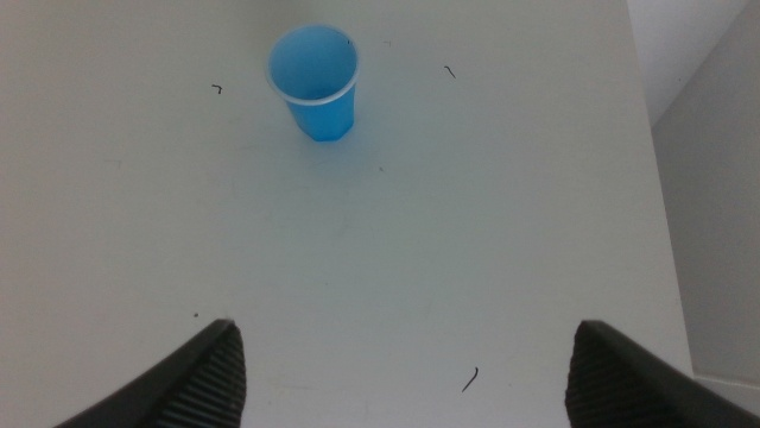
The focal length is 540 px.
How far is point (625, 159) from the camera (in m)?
0.463
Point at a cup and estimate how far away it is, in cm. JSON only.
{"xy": [312, 69], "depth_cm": 45.1}
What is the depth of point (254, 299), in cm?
43.1
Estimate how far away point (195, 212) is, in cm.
46.1
